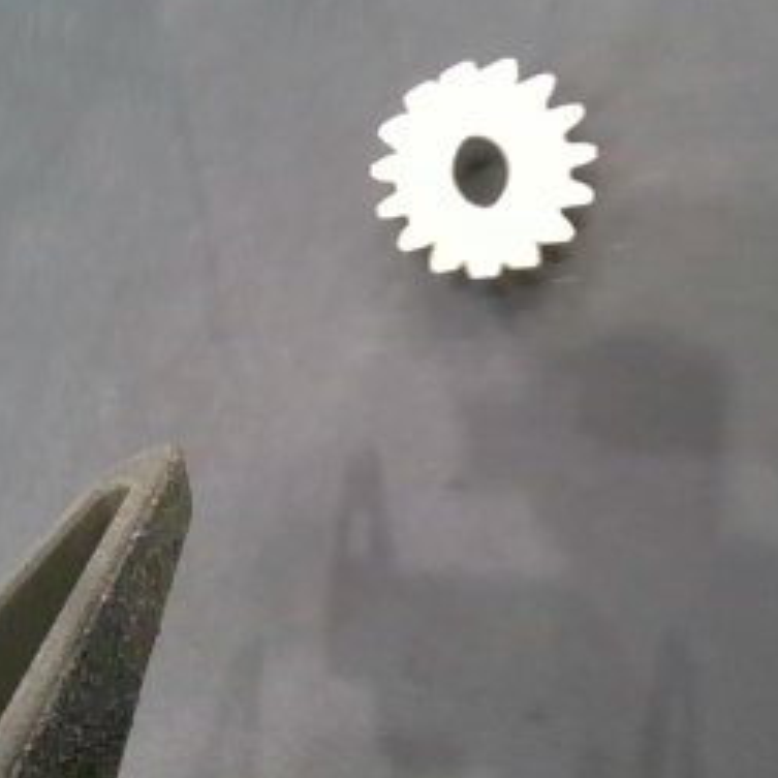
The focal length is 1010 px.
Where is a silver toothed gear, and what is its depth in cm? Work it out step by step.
Position in the image: (472, 106)
Endpoints: (483, 69), (483, 277)
Span in pixels = 277 − 69 = 208 px
Physical span ≈ 4.1 cm
Depth = focal length × physical span ÷ span in pixels = 1010 × 4.1 ÷ 208 = 19.9 cm
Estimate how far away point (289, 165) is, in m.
0.230
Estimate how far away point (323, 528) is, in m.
0.244
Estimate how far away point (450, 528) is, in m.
0.240
